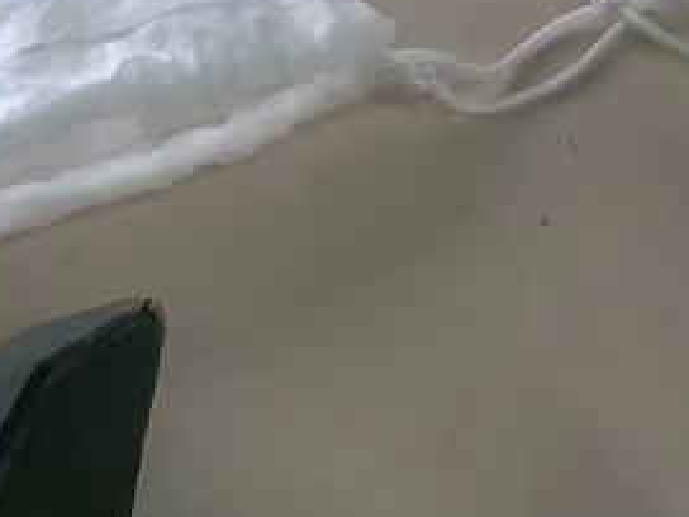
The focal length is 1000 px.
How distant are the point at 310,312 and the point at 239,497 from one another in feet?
0.121

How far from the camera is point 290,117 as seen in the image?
20.2 centimetres

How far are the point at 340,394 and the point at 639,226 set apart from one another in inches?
2.95

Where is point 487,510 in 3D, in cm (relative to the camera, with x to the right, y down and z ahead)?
(2.1, 3.7, 14.5)

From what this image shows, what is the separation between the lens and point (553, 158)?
20.5 cm

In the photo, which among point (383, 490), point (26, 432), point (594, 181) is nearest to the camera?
point (26, 432)

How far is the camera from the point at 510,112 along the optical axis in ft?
0.700

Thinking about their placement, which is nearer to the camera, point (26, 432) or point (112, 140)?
point (26, 432)

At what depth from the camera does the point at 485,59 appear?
0.743 feet

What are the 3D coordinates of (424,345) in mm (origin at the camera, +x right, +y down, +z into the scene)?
(13, 15, 166)

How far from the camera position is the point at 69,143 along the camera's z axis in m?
0.186

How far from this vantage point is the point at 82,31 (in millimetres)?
206

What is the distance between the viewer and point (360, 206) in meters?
0.187

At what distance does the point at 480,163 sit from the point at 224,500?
91 millimetres

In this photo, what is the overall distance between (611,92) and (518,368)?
3.45 inches

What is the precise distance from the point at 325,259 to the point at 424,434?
3.9cm

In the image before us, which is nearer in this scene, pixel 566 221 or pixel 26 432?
pixel 26 432

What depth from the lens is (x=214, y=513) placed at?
0.139 meters

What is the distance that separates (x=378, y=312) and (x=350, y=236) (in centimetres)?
1.8

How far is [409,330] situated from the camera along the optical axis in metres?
0.167

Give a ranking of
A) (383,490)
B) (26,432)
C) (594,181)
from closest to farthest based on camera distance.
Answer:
(26,432) → (383,490) → (594,181)

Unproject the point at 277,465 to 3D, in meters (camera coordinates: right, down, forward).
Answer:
(-0.010, 0.030, 0.146)
